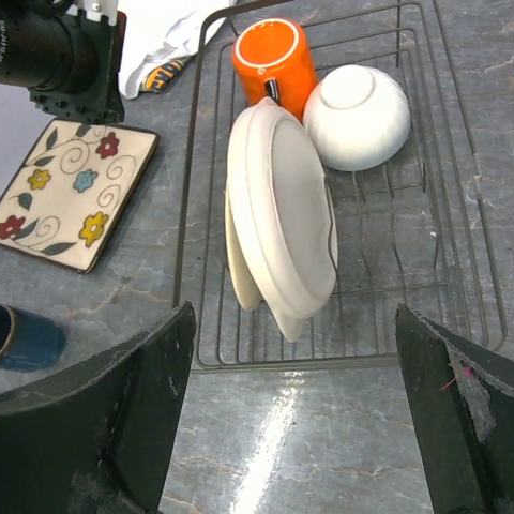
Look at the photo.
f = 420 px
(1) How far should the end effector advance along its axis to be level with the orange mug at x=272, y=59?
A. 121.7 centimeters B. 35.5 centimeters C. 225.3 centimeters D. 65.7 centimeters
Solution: B
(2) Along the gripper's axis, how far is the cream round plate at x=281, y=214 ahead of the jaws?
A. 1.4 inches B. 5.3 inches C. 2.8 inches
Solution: B
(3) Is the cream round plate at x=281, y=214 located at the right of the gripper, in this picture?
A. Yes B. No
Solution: B
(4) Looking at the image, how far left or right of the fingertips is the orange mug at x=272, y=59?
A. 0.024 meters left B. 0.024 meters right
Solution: A
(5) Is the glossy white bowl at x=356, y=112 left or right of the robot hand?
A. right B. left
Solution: A
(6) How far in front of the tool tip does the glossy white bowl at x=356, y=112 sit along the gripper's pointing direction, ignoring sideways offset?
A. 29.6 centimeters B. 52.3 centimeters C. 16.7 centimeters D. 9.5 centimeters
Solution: A
